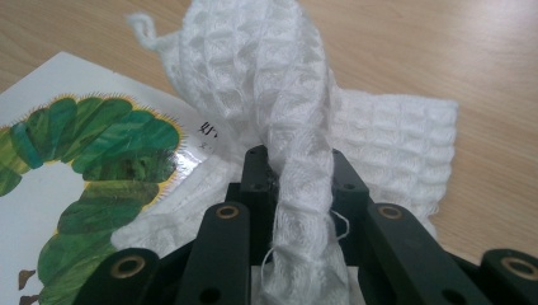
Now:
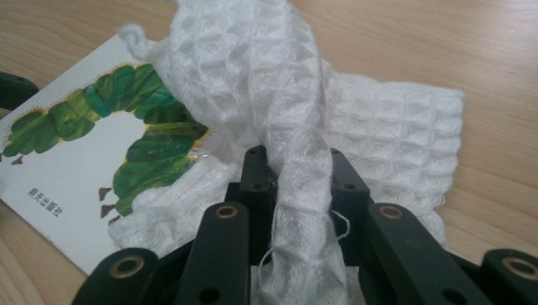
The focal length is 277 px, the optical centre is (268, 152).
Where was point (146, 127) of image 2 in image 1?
[85, 185]
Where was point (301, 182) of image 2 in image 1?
moved
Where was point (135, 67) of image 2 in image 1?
[77, 102]
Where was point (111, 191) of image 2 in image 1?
[34, 275]
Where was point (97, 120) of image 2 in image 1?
[24, 172]
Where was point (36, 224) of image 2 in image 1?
out of view
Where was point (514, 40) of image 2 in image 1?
[490, 87]
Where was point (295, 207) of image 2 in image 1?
moved
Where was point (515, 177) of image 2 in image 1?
hidden
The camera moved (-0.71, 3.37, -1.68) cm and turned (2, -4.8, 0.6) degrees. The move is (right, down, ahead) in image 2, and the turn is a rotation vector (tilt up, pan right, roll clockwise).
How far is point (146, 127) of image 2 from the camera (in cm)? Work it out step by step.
Match in image 1: (85, 185)
Lens distortion: small
Corrected for the turn = (85, 185) rotated by (-2, 4.8, -0.6) degrees = (116, 195)
Disparity in y = 195 - 127 = 68 px
Pixels from centre = 195 - 152 = 43 px
Depth = (focal length · move down - pixels from centre · move ahead) / disparity = (277 · 3.37 - 43 · (-1.68)) / 68 = (933.49 - (-72.24)) / 68 = 1005.73 / 68 = 14.8 cm
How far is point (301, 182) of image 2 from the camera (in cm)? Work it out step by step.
Match in image 1: it moved, so can't triangulate
Depth by eye ≈ 7.3 cm
